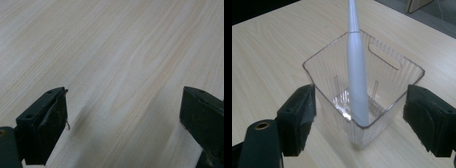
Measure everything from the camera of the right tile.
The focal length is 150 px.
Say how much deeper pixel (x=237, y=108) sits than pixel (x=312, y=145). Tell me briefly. Around 1.7 inches deeper.
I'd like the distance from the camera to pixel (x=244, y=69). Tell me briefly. Pixel (x=244, y=69) sits about 12.9 inches away.
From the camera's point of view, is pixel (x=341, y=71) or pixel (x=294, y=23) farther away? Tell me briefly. The more distant is pixel (x=294, y=23).
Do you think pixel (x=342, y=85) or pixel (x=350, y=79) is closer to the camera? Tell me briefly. Pixel (x=350, y=79) is closer.
